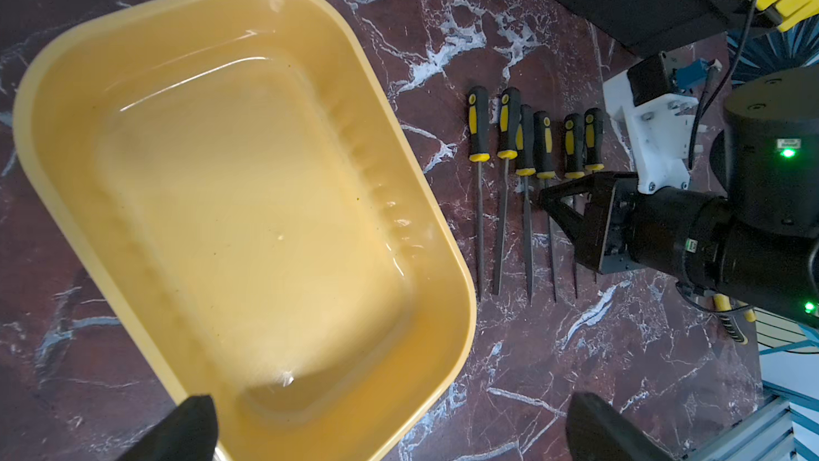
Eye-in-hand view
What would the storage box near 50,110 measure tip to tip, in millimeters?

It measures roughly 245mm.

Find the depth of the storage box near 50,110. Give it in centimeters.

16.5cm, roughly.

